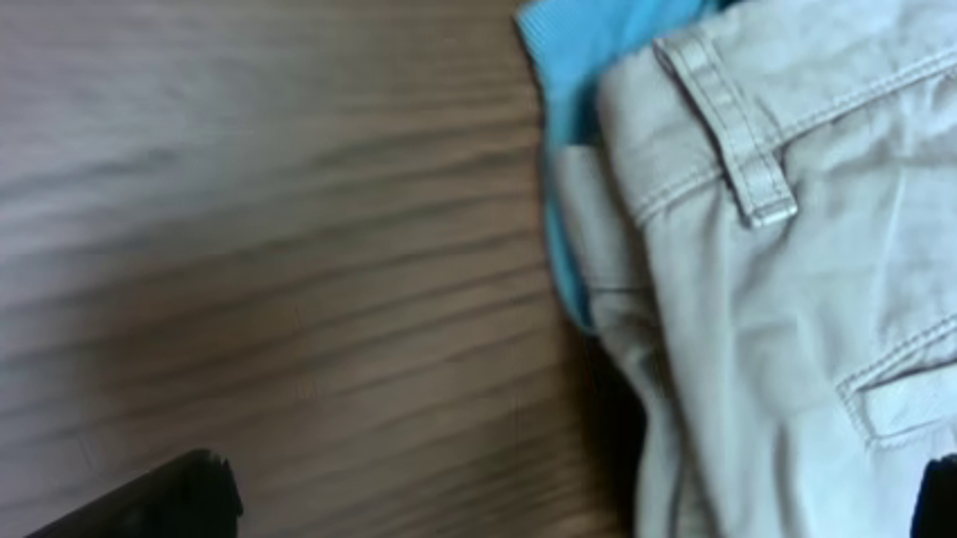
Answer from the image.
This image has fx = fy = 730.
Relative to where the hand is now, is the beige garment at pixel (x=933, y=239) left or right?
=> right
What is the projected distance from the fingertips to the beige garment at pixel (x=933, y=239) along the approach direction in mm?
=> 83
